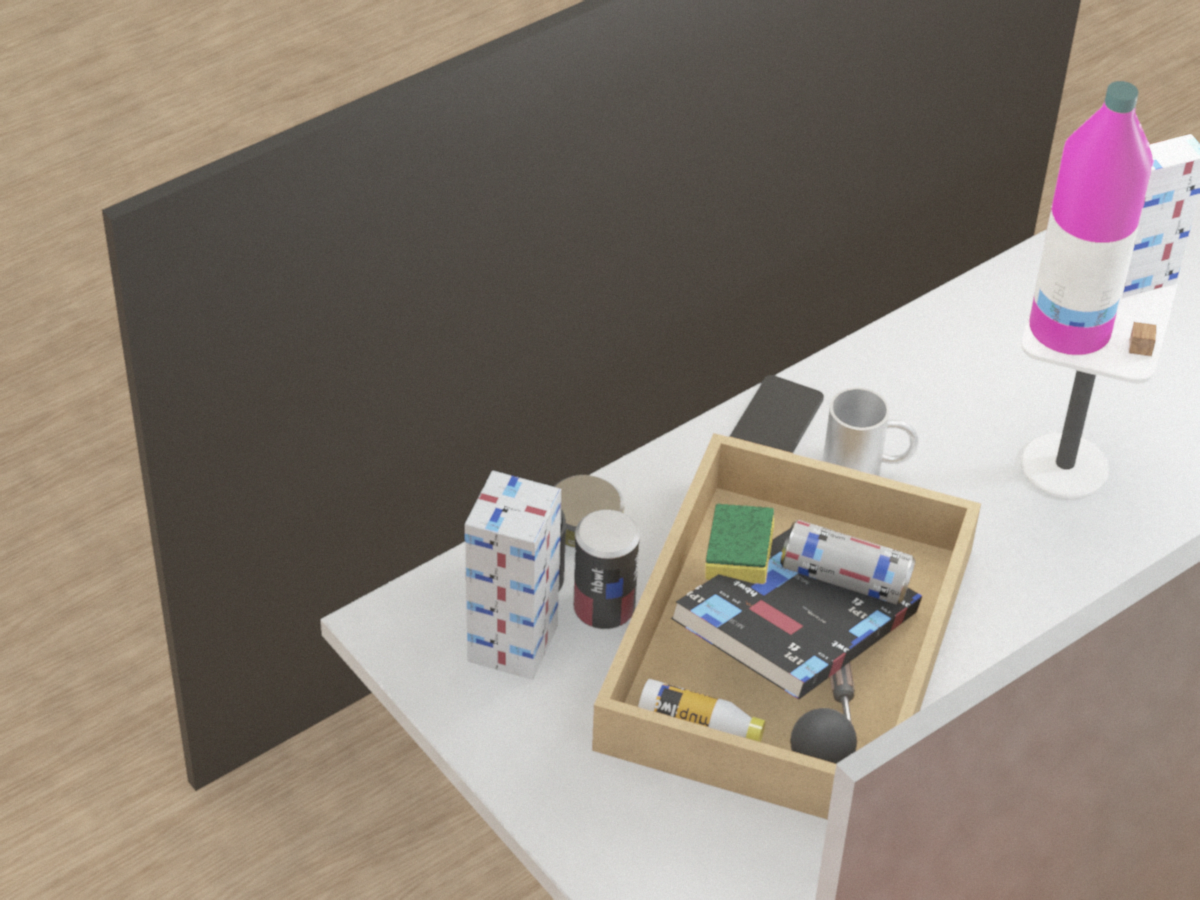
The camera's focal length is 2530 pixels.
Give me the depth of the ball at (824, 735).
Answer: Approximately 8.2 ft
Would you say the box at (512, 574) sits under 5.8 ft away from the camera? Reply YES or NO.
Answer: NO
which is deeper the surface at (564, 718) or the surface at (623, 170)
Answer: The surface at (623, 170)
